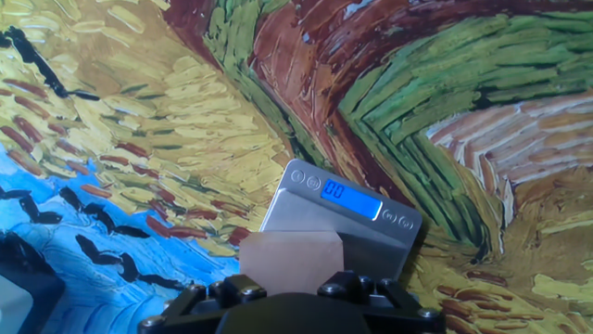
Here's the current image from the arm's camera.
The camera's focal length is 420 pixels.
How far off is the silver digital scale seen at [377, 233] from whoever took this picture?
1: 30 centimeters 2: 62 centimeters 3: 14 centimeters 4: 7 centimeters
1
